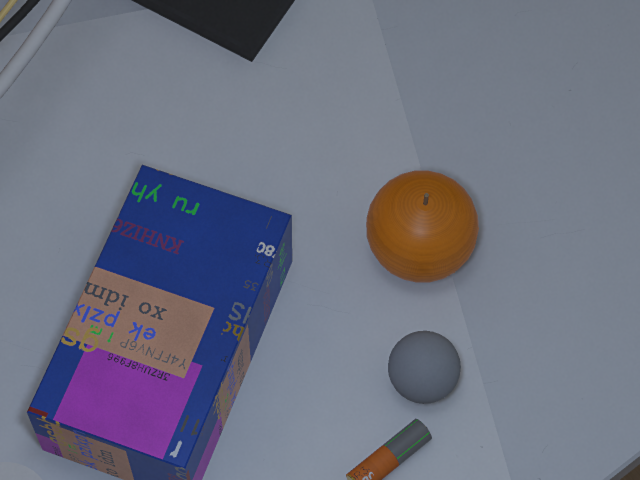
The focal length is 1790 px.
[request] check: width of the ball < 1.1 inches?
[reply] No.
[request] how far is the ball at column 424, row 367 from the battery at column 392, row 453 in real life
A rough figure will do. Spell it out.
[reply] Two inches.
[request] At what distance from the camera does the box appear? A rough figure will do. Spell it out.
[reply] Thirty-seven inches.
